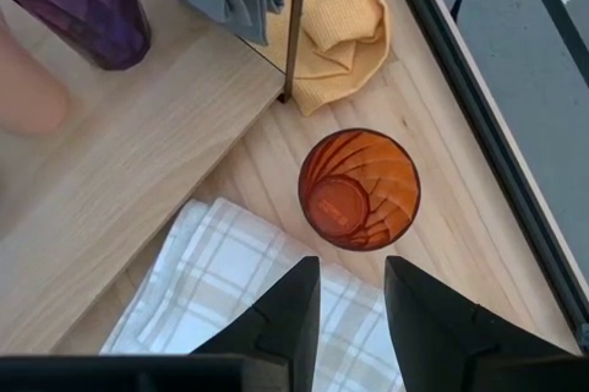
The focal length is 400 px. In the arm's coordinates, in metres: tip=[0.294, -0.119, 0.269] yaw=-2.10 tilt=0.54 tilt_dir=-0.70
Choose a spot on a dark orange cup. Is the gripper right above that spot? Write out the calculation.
Dark orange cup: at (359, 188)
Going straight down, the gripper lands at: (304, 271)
Gap right in the image ≈ 0.054 m
Gap up in the image ≈ 0.082 m
Image right, in the arm's axes = (cos(yaw), sin(yaw)) = (cos(-2.10), sin(-2.10)) = (-0.505, -0.863)
Image up, in the arm's axes = (-sin(yaw), cos(yaw)) = (0.863, -0.505)
Move = gap right × image right + gap up × image up = 0.054 × (-0.505, -0.863) + 0.082 × (0.863, -0.505) = (0.043, -0.088) m
Target = tip + move = (0.294, -0.119) + (0.043, -0.088) = (0.337, -0.207) m
Length of the move = √(0.043² + (-0.088)²) = 0.098 m
Lined up (within 0.02 m)? 0.098 ≥ 0.02, so no
